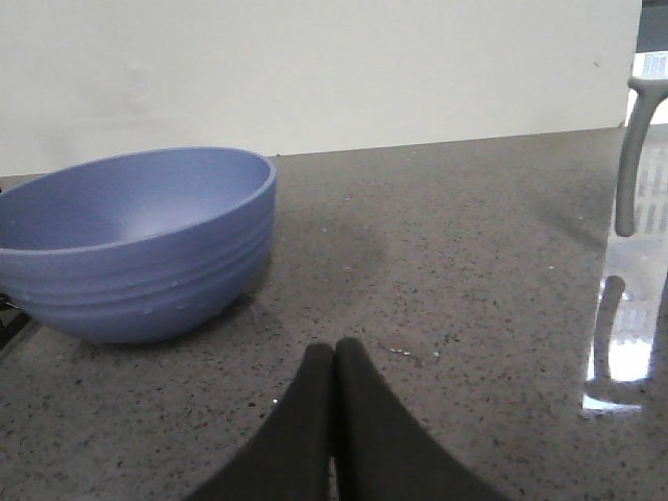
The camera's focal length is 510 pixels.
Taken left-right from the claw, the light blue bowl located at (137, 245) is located 77 millimeters left.
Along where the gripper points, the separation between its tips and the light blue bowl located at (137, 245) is 87 millimeters.
